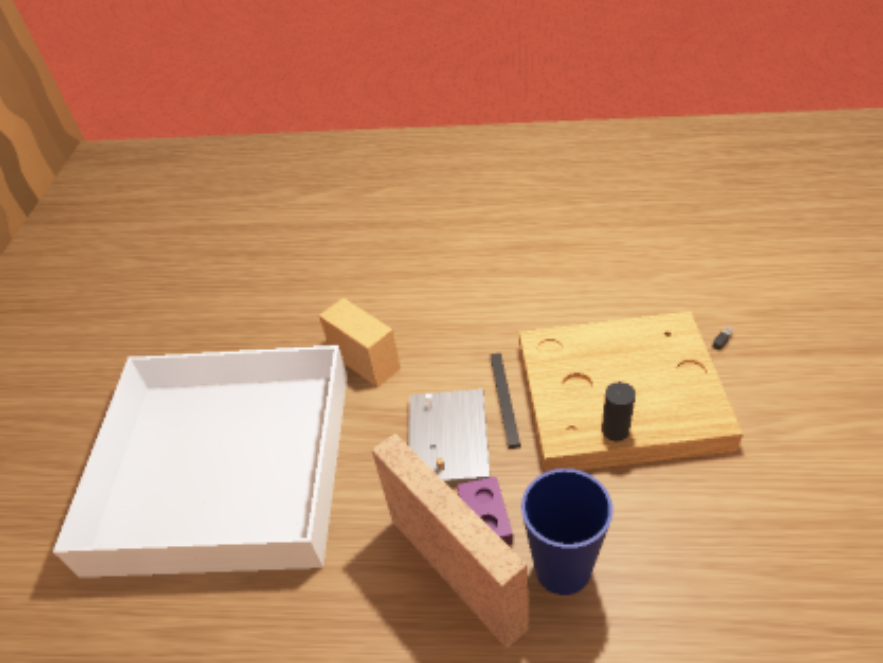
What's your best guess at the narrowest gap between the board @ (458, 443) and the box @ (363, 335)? 4.3 cm
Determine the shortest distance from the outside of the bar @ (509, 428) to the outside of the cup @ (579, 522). 11.1 cm
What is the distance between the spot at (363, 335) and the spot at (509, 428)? 18.1 cm
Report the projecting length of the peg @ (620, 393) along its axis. 5.6 cm
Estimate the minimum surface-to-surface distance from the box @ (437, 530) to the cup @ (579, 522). 2.5 cm
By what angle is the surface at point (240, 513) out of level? 0°
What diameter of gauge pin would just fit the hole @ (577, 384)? 3.2 cm
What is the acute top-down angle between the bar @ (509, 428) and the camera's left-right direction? 84°
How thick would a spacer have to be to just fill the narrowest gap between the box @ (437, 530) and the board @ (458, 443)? 1.9 cm
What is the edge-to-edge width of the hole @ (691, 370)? 3.0 cm
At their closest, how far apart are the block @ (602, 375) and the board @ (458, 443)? 4.7 cm
